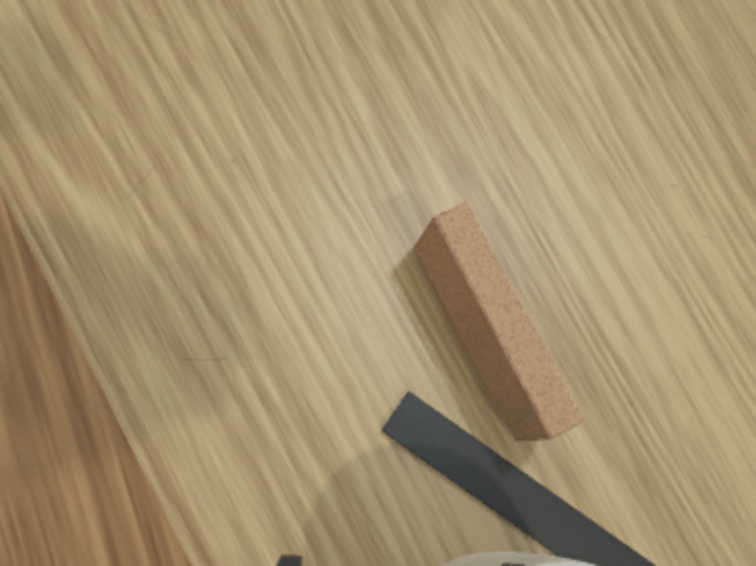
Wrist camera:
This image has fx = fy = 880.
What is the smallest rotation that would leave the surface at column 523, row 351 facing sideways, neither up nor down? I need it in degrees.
90

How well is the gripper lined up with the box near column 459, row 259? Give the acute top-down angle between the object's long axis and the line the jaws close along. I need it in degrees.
61

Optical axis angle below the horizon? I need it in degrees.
77

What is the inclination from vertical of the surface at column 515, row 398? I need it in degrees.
0

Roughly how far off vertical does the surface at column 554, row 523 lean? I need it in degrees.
90

